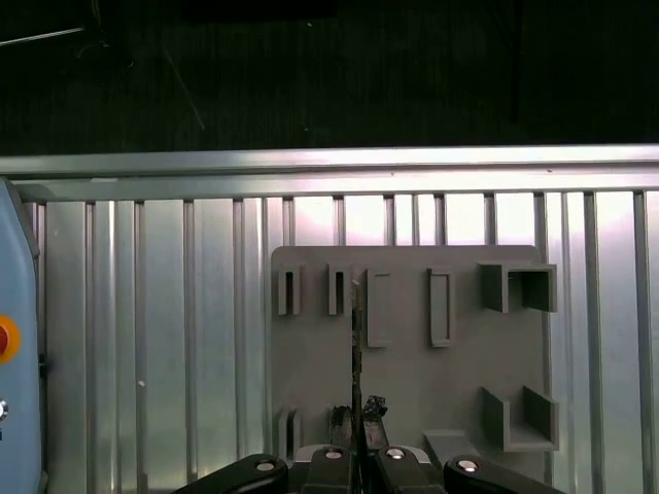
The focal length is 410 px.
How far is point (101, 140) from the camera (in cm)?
110.6
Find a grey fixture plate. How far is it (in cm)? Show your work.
Pixel: (456, 364)
Edges: (271, 362), (548, 362)
Apparent size = 548 - 271 = 277 px
True size ≈ 21.4 cm
Distance from the camera = focal length × true size / apparent size = 410 × 21.4 / 277 = 31.7 cm
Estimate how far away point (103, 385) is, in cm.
31.8
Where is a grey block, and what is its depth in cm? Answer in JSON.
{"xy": [527, 282], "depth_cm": 30.4}
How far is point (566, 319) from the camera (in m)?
0.317
